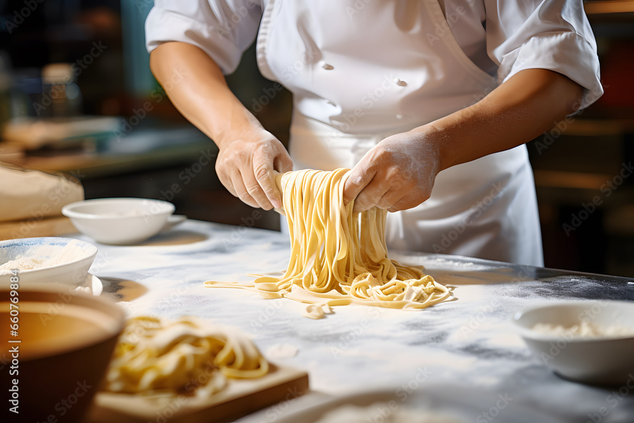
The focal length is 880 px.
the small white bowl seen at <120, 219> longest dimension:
17 centimeters.
